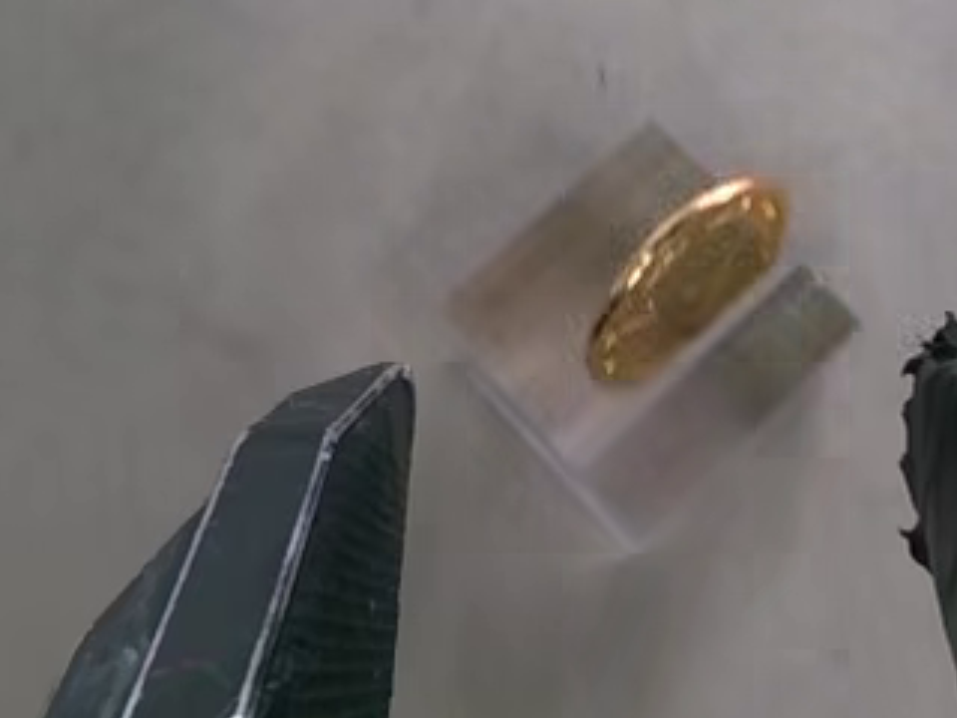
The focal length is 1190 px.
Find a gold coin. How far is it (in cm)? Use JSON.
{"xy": [698, 261], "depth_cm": 12.1}
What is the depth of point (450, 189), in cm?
13.1
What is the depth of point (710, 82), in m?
0.135
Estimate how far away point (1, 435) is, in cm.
12.1
